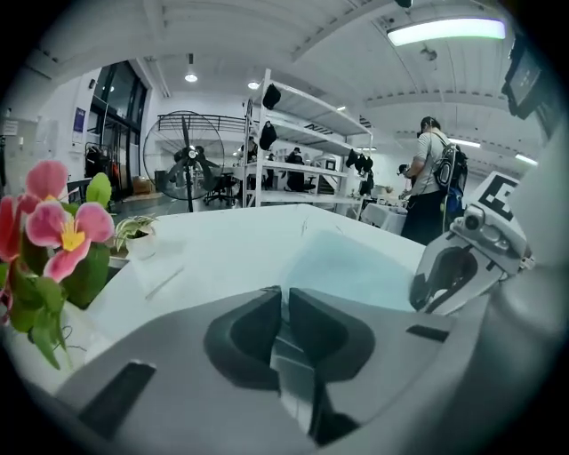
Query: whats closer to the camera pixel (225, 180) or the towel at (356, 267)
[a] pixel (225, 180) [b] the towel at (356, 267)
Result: b
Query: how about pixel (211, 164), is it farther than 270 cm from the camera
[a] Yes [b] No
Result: b
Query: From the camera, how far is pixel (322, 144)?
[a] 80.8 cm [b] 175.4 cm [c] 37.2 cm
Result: b
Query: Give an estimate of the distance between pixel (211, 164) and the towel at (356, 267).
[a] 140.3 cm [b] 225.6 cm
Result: a
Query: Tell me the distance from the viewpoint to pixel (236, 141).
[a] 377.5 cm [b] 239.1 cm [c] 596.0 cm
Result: c
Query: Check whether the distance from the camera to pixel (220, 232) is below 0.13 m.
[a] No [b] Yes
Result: a
